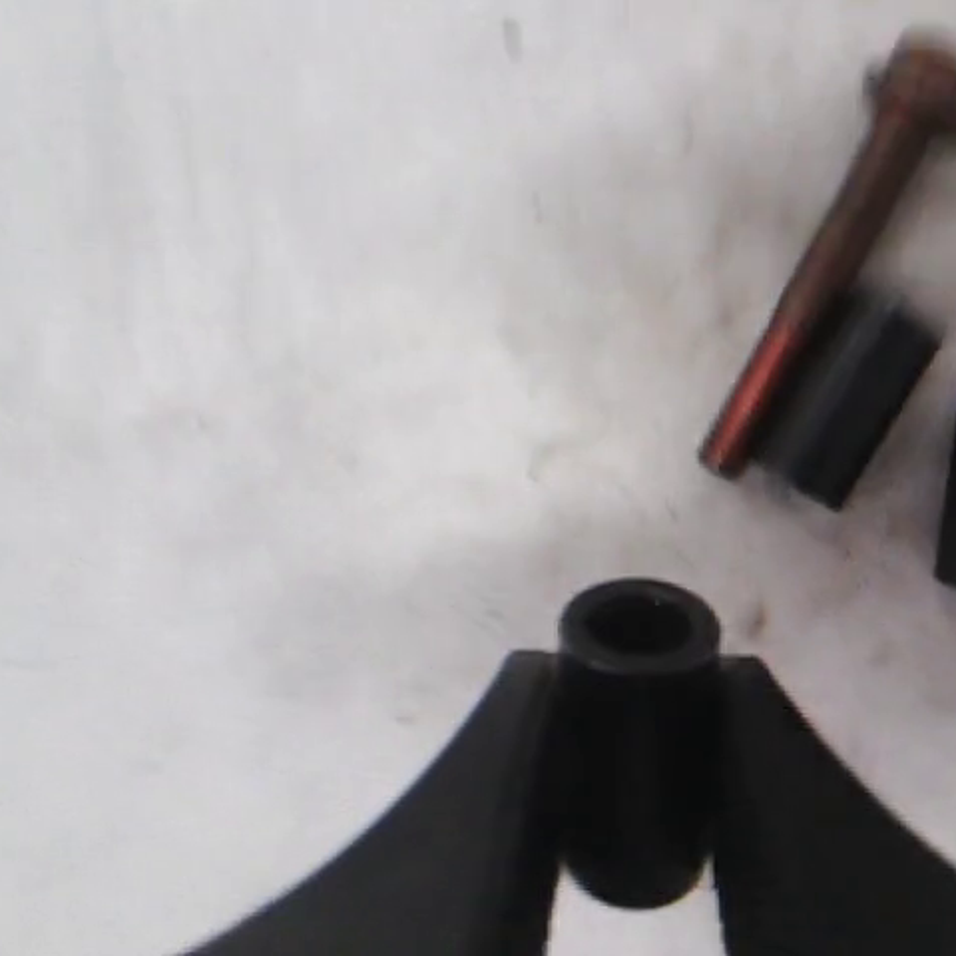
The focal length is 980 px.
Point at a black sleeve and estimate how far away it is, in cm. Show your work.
Location: (638, 783)
Edges: (638, 580), (638, 909)
Apparent span = 909 - 580 = 329 px
Real span ~ 3.7 cm
Distance = focal length * real span / apparent span = 980 * 3.7 / 329 = 11.0 cm
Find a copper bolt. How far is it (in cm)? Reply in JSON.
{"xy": [835, 257], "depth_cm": 18.2}
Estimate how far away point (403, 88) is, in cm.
19.8
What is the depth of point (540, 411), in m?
0.199
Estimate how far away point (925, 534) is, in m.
0.192
